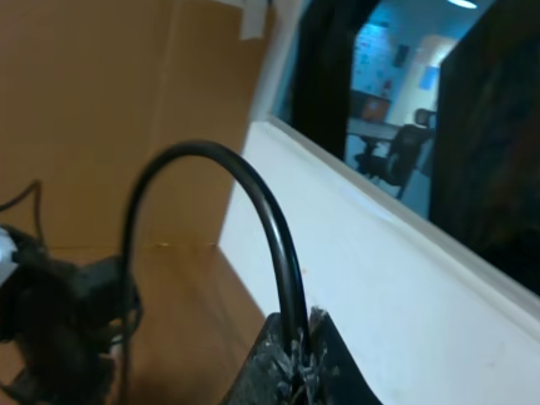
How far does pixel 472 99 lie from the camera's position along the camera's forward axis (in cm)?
77.6

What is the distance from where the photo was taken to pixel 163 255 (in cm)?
102.2

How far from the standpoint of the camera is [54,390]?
17.67 inches

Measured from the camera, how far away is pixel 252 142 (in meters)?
0.993

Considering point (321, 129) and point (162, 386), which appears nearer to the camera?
point (162, 386)

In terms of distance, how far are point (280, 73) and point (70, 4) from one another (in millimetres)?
431

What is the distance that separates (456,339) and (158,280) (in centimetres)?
64.6

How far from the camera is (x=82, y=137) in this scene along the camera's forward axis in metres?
0.851

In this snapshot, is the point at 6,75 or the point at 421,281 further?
the point at 6,75

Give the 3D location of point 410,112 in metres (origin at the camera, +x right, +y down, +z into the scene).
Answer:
(0.306, -0.196, 0.871)

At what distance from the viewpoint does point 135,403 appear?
63.4 centimetres

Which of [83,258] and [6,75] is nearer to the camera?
[6,75]

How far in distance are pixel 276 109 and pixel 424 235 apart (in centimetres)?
53.8

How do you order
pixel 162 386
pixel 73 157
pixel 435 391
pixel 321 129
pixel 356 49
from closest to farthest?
pixel 435 391 < pixel 162 386 < pixel 73 157 < pixel 356 49 < pixel 321 129

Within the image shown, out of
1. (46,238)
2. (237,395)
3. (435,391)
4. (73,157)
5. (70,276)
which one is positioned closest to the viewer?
(237,395)

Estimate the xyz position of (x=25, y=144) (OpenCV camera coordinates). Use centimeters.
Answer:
(-47.7, -11.3, 81.7)

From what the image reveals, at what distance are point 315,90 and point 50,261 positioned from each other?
859 millimetres

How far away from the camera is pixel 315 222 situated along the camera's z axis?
77.2 cm

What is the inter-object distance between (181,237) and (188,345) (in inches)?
13.37

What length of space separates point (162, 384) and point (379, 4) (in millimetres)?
920

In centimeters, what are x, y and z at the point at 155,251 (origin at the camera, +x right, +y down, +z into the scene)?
(-28.3, 12.3, 103.1)

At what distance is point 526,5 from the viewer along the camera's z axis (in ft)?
2.278

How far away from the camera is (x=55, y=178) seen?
0.869 m
